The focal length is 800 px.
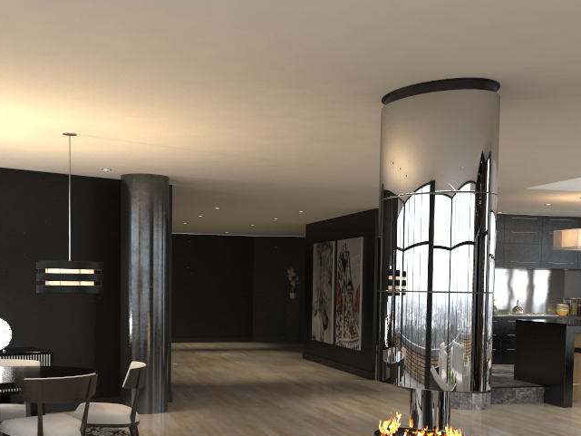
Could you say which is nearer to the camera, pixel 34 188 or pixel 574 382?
pixel 34 188

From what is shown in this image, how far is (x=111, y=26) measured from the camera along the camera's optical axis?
3.99 m

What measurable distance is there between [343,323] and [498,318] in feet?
8.58

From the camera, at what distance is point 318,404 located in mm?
9891

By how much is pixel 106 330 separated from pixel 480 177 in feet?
19.4

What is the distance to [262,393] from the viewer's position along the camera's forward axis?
1081cm

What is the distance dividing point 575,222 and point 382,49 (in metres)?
10.5

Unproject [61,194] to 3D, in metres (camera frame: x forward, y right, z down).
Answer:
(9.22, -2.61, -0.26)

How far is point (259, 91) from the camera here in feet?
17.1

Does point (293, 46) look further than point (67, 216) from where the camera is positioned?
No

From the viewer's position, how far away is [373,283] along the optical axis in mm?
12709

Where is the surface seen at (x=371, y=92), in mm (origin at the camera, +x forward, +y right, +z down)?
(5234, 511, -781)

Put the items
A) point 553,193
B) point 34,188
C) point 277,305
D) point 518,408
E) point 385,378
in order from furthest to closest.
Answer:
point 277,305 > point 553,193 > point 518,408 > point 34,188 > point 385,378

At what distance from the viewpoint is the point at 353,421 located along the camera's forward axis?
8.67 meters

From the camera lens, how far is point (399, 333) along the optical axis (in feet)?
16.2

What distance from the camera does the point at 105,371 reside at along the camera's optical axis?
9393 mm

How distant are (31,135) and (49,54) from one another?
102 inches

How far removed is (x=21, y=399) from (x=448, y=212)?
333cm

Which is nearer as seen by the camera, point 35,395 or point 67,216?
point 35,395

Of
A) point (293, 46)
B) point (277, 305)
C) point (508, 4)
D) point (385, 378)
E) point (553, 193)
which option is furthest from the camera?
point (277, 305)

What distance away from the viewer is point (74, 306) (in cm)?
922

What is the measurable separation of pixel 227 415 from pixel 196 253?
451 inches

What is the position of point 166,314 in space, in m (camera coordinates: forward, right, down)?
(9.24, -1.45, 1.11)
